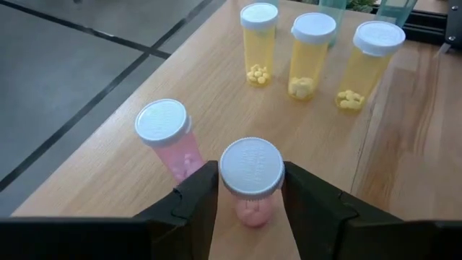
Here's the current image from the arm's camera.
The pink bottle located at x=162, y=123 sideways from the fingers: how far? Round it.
Left by 2 in.
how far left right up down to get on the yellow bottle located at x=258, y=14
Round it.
Right by 0 in, up by 3 in.
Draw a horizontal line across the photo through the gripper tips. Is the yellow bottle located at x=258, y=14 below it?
No.
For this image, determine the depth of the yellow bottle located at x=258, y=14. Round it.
About 6 in.
